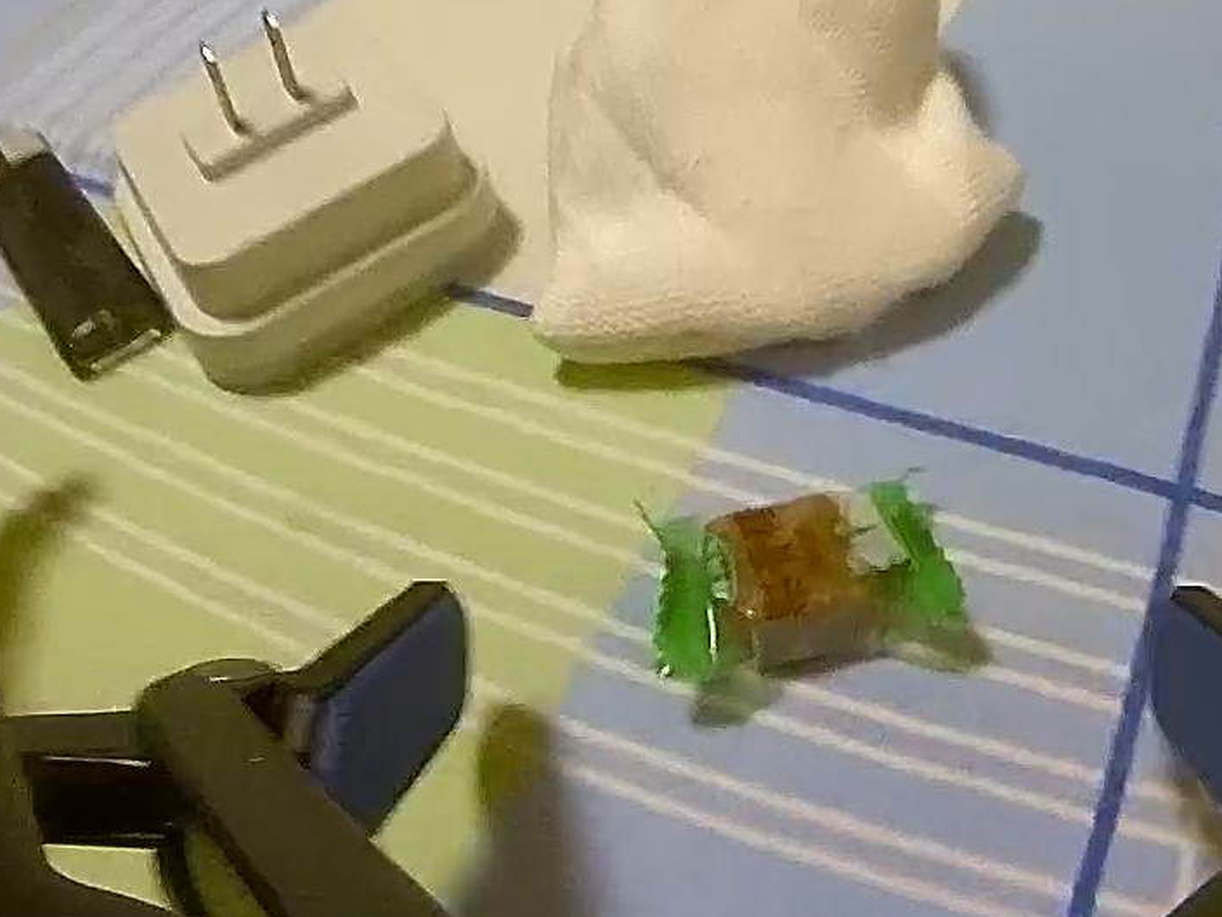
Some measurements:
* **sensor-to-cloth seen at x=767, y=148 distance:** 0.219 metres
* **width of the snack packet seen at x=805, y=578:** 0.023 metres
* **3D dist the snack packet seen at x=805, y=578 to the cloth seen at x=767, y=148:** 0.077 metres
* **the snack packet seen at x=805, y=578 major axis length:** 0.040 metres
